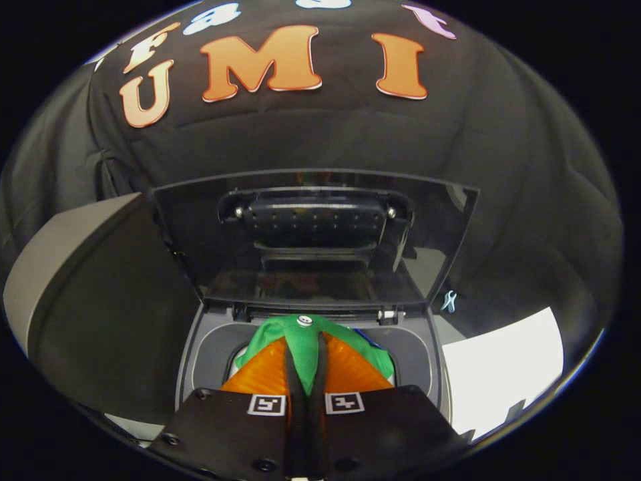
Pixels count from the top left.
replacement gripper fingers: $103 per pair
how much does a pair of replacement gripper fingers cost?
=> a pair costs $103.
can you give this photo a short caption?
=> gripper reaching for green fabric in an open-lidded machine
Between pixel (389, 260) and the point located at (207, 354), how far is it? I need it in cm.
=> 27.6 cm
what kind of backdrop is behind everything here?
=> it's a dark, wrinkled cloth-like backdrop with big colourful letters on it.
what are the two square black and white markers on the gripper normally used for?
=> they're normally used so a camera can track the position of the parts they're stuck to.
